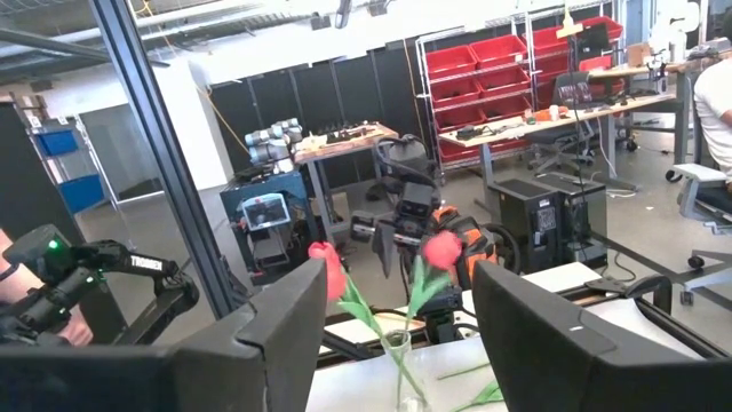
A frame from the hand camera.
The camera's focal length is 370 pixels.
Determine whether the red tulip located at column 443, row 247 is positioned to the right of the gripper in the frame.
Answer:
yep
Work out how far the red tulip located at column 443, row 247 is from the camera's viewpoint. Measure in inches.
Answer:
roughly 21.4 inches
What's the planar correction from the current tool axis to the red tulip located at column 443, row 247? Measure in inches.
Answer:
right: 3.9 inches; down: 7.5 inches
